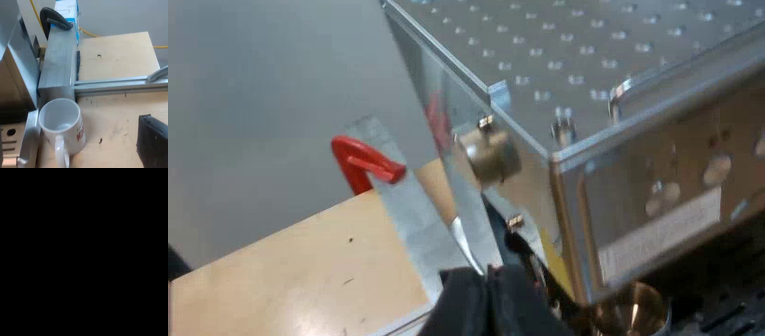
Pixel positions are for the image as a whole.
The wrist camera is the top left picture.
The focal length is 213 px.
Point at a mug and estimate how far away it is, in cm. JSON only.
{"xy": [72, 136], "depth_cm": 39.8}
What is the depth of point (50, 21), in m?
0.68
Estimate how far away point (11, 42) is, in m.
0.38
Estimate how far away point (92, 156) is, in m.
0.43
